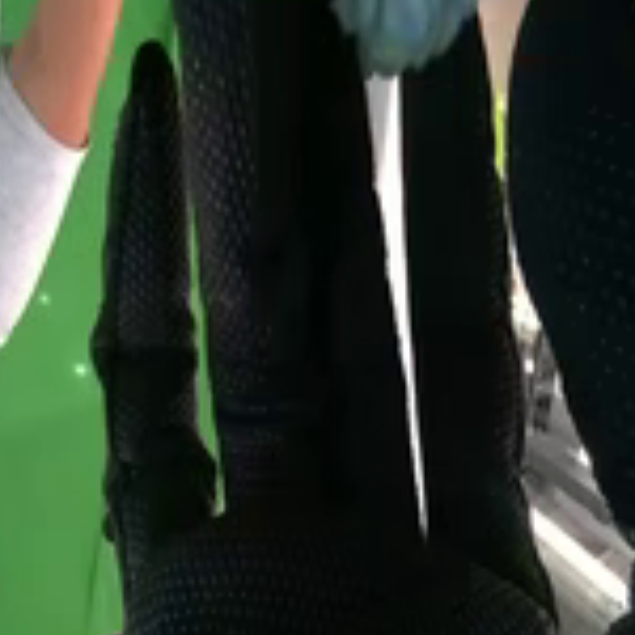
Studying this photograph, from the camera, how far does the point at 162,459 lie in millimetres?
111

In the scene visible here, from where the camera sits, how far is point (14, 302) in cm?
62.5

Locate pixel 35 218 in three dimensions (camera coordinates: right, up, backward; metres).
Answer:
(-0.350, 0.070, -0.596)

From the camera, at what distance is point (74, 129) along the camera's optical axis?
22.84 inches

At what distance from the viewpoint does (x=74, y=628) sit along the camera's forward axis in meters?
1.315

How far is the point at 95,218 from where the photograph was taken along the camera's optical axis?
1.131 m

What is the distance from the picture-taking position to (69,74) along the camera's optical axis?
1.814 feet

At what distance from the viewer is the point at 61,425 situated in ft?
3.902

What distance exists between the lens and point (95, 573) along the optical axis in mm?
1308

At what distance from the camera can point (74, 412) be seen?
119.5 cm
